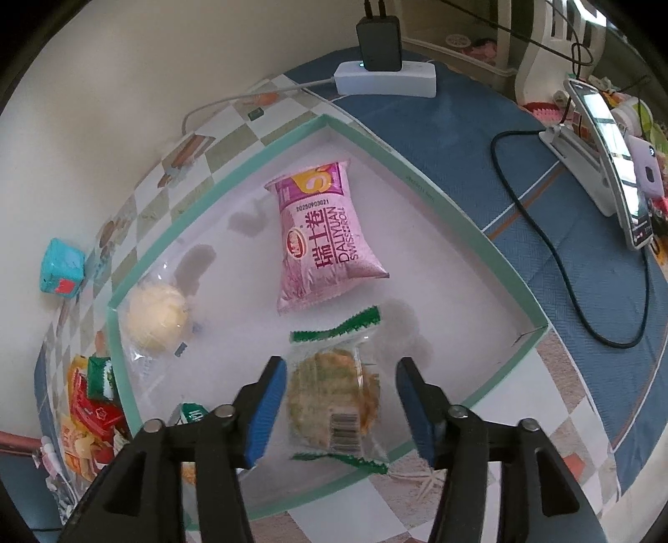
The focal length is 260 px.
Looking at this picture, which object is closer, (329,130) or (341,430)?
(341,430)

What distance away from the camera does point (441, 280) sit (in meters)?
0.150

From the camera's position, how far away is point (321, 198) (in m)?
0.143

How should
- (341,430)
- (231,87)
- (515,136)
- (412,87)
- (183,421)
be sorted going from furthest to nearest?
1. (231,87)
2. (412,87)
3. (515,136)
4. (183,421)
5. (341,430)

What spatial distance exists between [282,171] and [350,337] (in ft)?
0.541

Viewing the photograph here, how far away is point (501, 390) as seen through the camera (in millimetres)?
125

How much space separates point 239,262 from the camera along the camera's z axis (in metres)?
0.190

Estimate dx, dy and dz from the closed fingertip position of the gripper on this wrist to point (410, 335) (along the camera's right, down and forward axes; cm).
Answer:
(4.1, -1.3, 1.7)

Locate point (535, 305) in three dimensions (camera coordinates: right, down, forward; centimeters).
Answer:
(10.5, 0.6, 10.8)

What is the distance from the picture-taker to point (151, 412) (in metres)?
0.171

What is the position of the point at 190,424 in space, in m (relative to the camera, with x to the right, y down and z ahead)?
(-0.052, 0.045, 0.071)

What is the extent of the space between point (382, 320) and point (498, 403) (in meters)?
0.091

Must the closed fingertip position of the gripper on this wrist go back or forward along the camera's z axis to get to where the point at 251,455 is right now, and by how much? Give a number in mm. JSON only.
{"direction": "back", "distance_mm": 67}

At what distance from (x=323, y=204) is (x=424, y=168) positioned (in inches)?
3.91

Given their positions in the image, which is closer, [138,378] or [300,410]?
[300,410]

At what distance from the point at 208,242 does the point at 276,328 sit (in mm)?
109

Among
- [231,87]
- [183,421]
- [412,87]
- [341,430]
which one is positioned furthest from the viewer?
[231,87]

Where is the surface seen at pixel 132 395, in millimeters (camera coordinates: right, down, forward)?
(-188, 92, 165)

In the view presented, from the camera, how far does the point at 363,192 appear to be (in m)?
0.181

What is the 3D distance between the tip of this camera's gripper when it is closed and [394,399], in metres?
0.040

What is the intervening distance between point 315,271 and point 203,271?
0.119 m

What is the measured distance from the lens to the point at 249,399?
0.083 m

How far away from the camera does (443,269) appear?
15.2cm

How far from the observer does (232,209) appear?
0.683 feet

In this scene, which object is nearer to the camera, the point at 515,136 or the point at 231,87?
the point at 515,136

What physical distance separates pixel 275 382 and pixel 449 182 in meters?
0.181

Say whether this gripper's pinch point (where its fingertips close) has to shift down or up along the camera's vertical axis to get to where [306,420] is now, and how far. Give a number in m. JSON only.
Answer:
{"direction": "down", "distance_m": 0.028}
